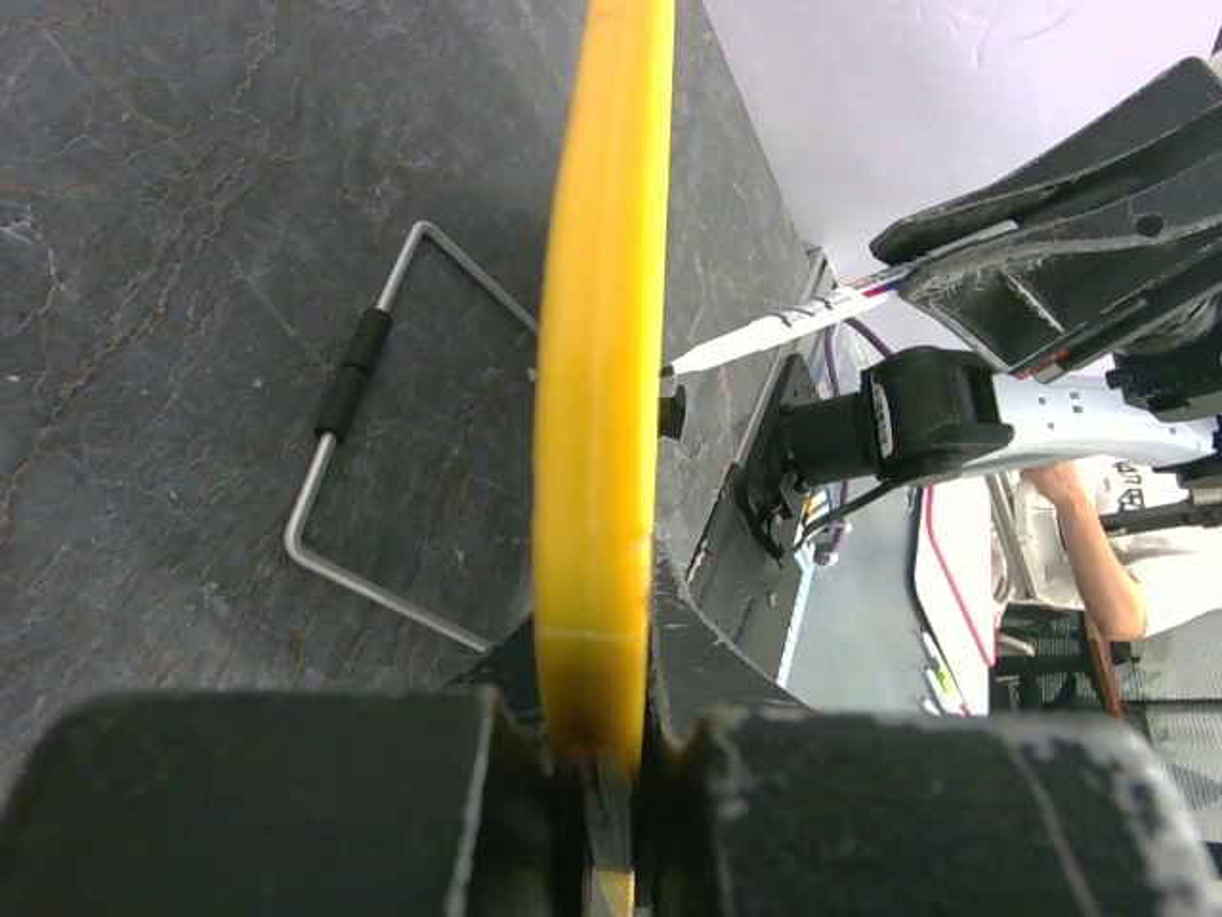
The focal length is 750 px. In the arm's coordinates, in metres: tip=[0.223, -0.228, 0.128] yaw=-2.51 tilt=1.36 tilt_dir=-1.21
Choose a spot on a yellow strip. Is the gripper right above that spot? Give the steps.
Yellow strip: at (604, 281)
Going straight down, the gripper lands at: (276, 622)
Gap right in the image ≈ -0.076 m (measured parallel to the ground, though from here the point appears right of the landing spot)
Gap up in the image ≈ -0.002 m
Image right, in the arm's axes = (cos(yaw), sin(yaw)) = (cos(-2.51), sin(-2.51)) = (-0.807, -0.590)
Image up, in the arm's axes = (-sin(yaw), cos(yaw)) = (0.590, -0.807)
Move = gap right · image right + gap up · image up = -0.076 · (-0.807, -0.590) + (-0.002) · (0.590, -0.807) = (0.060, 0.046) m
Goal = tip + move = (0.223, -0.228) + (0.060, 0.046) = (0.283, -0.182) m
Distance to move = √(0.060² + 0.046²) = 0.076 m
Lined up (within 0.02 m)? 0.076 ≥ 0.02, so no
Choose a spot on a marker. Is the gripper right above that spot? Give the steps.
Marker: at (842, 304)
Going straight down, the gripper lands at: (276, 622)
Gap right in the image ≈ 0.094 m
Gap up in the image ≈ 0.098 m
Image right, in the arm's axes = (cos(yaw), sin(yaw)) = (cos(-2.51), sin(-2.51)) = (-0.807, -0.590)
Image up, in the arm's axes = (-sin(yaw), cos(yaw)) = (0.590, -0.807)
Move = gap right · image right + gap up · image up = 0.094 · (-0.807, -0.590) + 0.098 · (0.590, -0.807) = (-0.018, -0.135) m
Goal = tip + move = (0.223, -0.228) + (-0.018, -0.135) = (0.205, -0.363) m
Distance to move = √((-0.018)² + (-0.135)²) = 0.136 m
Lined up (within 0.02 m)? 0.136 ≥ 0.02, so no
